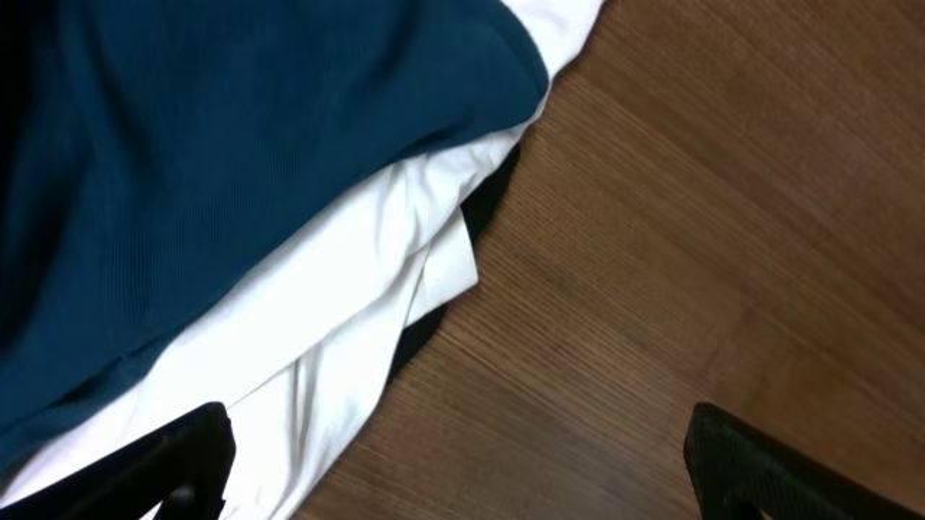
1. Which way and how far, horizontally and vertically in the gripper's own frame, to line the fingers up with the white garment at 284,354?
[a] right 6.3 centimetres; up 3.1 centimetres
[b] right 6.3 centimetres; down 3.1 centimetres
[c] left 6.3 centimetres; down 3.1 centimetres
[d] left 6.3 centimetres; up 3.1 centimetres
c
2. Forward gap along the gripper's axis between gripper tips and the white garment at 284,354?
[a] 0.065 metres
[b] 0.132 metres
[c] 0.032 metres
a
